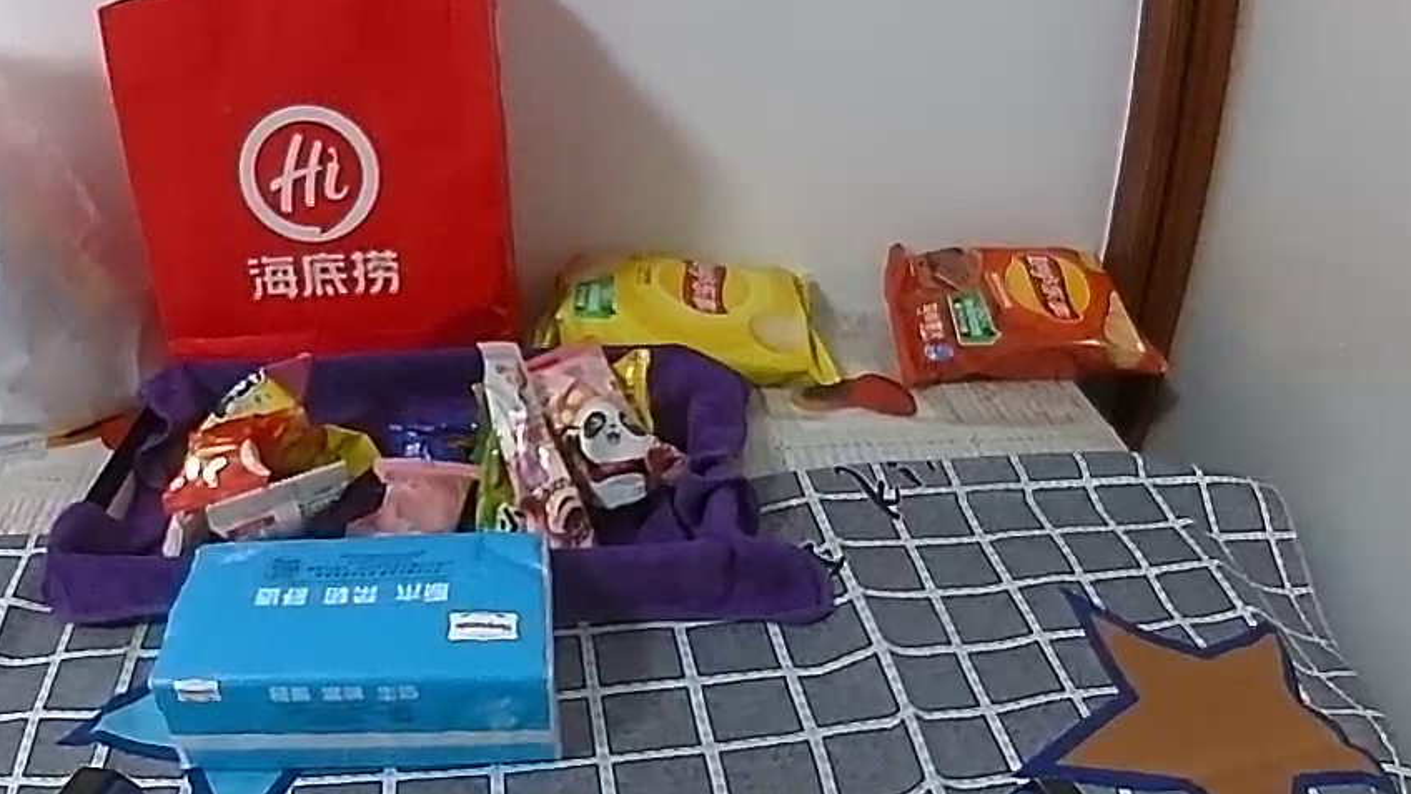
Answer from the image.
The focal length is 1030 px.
Input: If a label said the red paper bag at (308, 112) is longer than the blue tissue pack, would the label be inaccurate?
Output: no
Input: If the blue tissue pack slid sideways at a constant speed, which way, left or right, would get it out of the photo later?
Output: right
Input: Would the blue tissue pack be on the left or right hand side of a person facing the camera head-on?
Output: right
